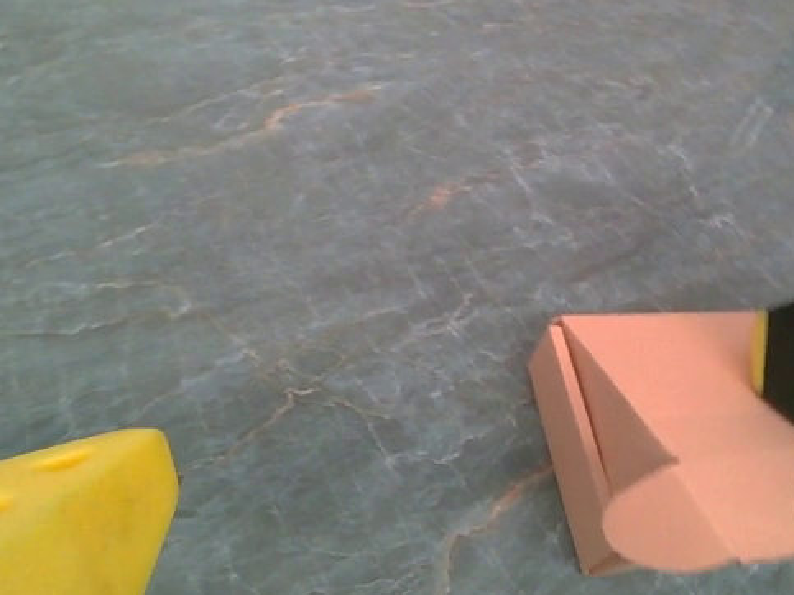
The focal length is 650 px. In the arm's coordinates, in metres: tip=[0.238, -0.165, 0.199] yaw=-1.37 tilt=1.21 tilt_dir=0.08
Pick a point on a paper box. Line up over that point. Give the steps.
Paper box: pixel (678, 467)
Spot straight below the gripper: below the picture
Error right in the picture ≈ 0.100 m
Error up in the picture ≈ 0.049 m
Picture right, in the arm's axes = (cos(yaw), sin(yaw)) = (cos(-1.37), sin(-1.37)) = (0.199, -0.980)
Picture up, in the arm's axes = (-sin(yaw), cos(yaw)) = (0.980, 0.199)
Move = error right * picture right + error up * picture up = 0.100 * (0.199, -0.980) + 0.049 * (0.980, 0.199) = (0.068, -0.088) m
New position = tip + move = (0.238, -0.165) + (0.068, -0.088) = (0.306, -0.253) m
Distance to move = sqrt(0.068^2 + (-0.088)^2) = 0.111 m
Lined up already (within 0.02 m)? 0.111 >= 0.02, so no
